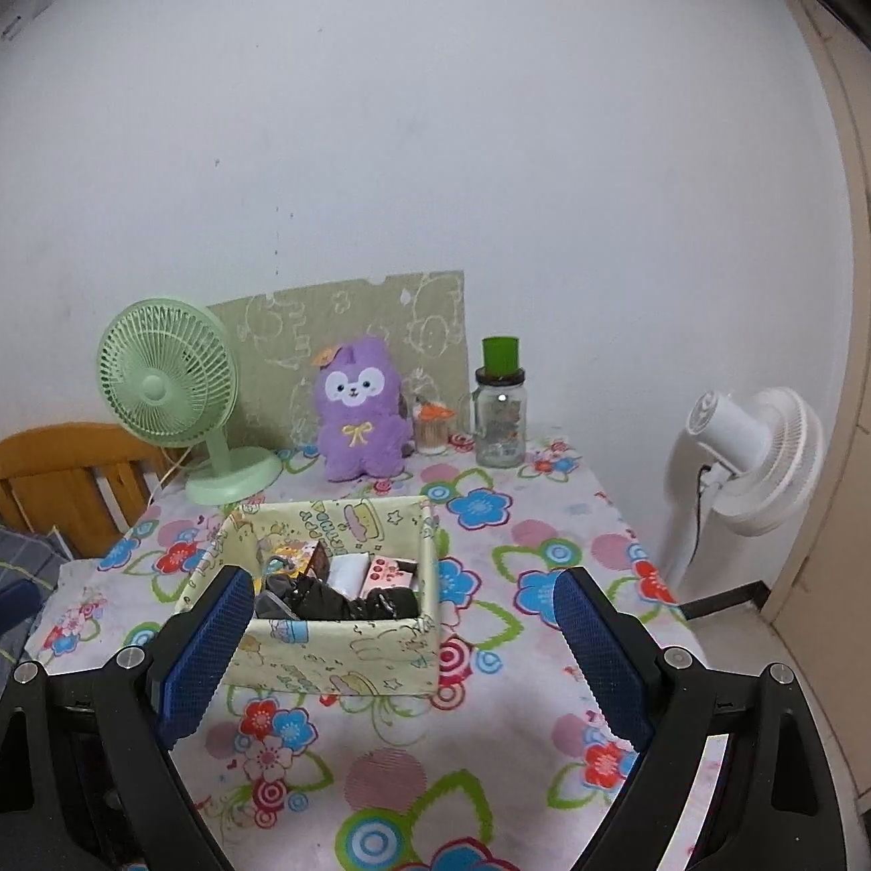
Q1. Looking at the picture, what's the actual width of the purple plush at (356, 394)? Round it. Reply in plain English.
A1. I'd say 13 centimeters.

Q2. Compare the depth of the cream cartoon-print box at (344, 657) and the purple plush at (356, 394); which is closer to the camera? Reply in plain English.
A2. the cream cartoon-print box

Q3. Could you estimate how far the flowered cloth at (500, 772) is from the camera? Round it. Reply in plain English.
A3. Approximately 23 centimeters.

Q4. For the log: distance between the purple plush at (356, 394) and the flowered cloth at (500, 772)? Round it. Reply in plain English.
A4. Best guess: 52 centimeters.

